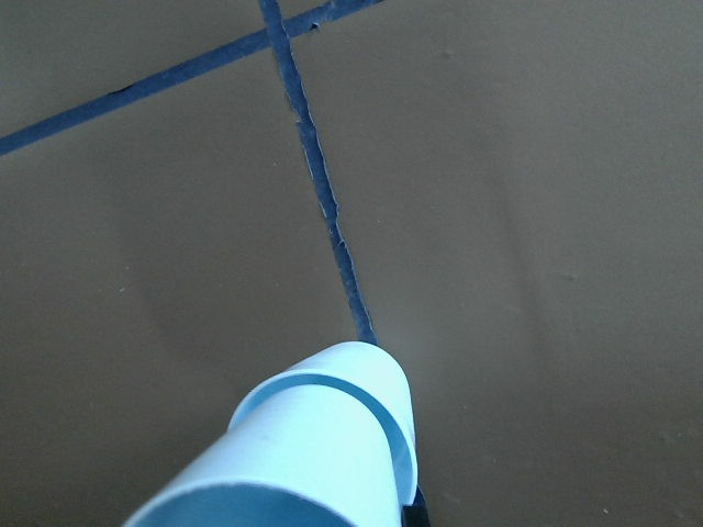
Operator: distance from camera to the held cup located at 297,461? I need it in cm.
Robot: 11.2 cm
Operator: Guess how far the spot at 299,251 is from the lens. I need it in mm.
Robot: 281 mm
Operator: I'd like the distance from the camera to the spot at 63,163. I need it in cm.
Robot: 30.4 cm
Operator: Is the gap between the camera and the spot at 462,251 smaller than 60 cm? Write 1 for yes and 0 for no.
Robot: 1
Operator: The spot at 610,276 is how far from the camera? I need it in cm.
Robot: 25.2 cm
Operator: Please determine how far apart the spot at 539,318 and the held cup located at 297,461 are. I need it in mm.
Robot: 184 mm
